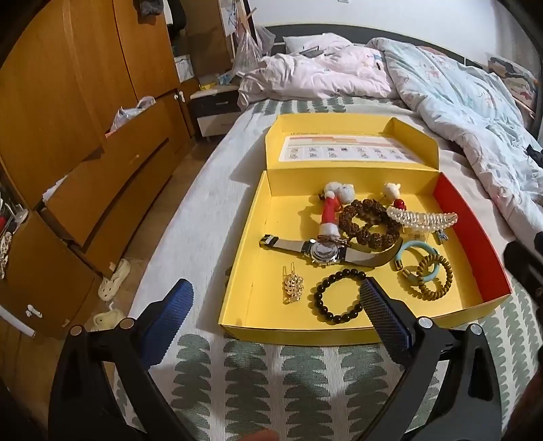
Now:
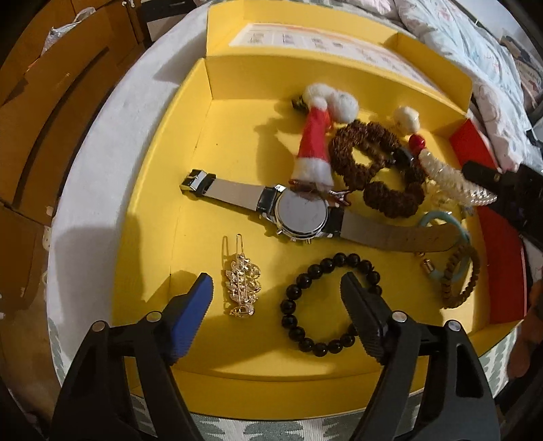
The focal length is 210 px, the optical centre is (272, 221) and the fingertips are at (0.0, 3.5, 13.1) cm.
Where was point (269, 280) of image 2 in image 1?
[307, 284]
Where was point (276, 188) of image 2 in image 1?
[310, 241]
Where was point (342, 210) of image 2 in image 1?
[345, 248]
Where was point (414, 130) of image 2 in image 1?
[395, 197]
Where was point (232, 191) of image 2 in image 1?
[287, 244]
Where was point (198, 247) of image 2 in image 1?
[270, 272]
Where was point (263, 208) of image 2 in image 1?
[304, 250]
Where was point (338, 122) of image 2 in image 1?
[343, 203]
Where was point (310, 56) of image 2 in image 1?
[325, 165]
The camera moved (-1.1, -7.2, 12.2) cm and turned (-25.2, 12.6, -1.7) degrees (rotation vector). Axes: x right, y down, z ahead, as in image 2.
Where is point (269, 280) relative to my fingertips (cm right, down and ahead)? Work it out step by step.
In image 1: (307, 284)
Lens distortion: small
Without the rotation = (307, 284) rotated by (25.2, -12.6, 1.7) degrees = (259, 189)
Parallax in y = 189 − 280 = -91 px
Pixels from centre = 189 − 221 = -32 px
Depth = (focal length × move down − pixels from centre × move ahead) / parallax = (210 × (-7.2) − (-32) × 12.2) / (-91) = (-1512 − (-390.4)) / (-91) = -1121.6 / (-91) = 12.3 cm
Right of the camera = (x − centre x) × depth / focal length = (269 − 272) × 12.3 / 210 = -0.2 cm
Down from the camera = (y − centre y) × depth / focal length = (280 − 221) × 12.3 / 210 = 3.5 cm
Offset = (right, down, depth) − fingertips = (-0.2, 3.5, 12.3) − (0.0, 3.5, 13.1) = (-0.2, 0.0, -0.8) cm
Would the fingertips close on that exact spot? yes
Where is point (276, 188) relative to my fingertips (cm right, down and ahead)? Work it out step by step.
In image 1: (310, 241)
Lens distortion: small
Without the rotation = (310, 241) rotated by (25.2, -12.6, 1.7) degrees = (264, 146)
Parallax in y = 146 − 188 = -42 px
Pixels from centre = 146 − 221 = -75 px
Depth = (focal length × move down − pixels from centre × move ahead) / parallax = (210 × (-7.2) − (-75) × 12.2) / (-42) = (-1512 − (-915)) / (-42) = -597 / (-42) = 14.2 cm
Right of the camera = (x − centre x) × depth / focal length = (276 − 272) × 14.2 / 210 = 0.3 cm
Down from the camera = (y − centre y) × depth / focal length = (188 − 221) × 14.2 / 210 = -2.2 cm
Offset = (right, down, depth) − fingertips = (0.3, -2.2, 14.2) − (0.0, 3.5, 13.1) = (0.3, -5.7, 1.1) cm
Would the fingertips close on that exact spot? no
